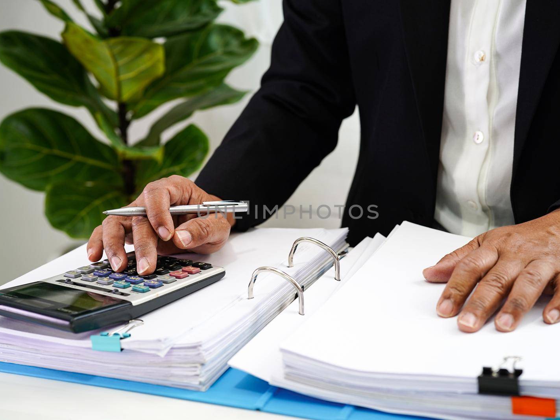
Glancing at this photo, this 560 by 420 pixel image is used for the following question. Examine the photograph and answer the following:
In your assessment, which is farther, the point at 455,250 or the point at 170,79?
the point at 170,79

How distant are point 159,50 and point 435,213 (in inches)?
32.3

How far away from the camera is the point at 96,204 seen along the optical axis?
5.05 ft

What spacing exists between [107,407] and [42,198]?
1.86 m

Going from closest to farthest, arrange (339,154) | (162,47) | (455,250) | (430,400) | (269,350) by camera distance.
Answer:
(430,400) < (269,350) < (455,250) < (162,47) < (339,154)

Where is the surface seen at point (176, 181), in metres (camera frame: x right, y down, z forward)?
(-0.15, -0.04, 0.77)

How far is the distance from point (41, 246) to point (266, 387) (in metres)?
1.94

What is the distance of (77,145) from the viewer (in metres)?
1.53

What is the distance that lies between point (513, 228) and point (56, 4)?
1304 mm

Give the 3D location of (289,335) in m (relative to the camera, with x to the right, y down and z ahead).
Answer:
(0.01, 0.11, 0.46)

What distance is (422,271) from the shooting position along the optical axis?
23.9 inches

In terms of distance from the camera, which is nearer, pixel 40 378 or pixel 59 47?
pixel 40 378

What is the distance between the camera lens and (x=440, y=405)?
0.41 meters

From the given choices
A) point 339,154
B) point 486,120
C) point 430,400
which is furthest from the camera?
point 339,154

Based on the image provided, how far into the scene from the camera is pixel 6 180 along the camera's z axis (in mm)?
2088

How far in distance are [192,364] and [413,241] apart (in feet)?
1.21

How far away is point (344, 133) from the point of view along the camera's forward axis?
1609mm

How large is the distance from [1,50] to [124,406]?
1.27m

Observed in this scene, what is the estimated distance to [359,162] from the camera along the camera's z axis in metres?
1.07

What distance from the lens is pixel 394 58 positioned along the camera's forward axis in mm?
878

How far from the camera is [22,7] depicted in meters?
1.91

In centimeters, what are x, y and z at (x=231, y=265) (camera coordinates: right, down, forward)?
(-6, 7, 70)

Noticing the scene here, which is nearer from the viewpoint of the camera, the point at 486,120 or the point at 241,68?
the point at 486,120
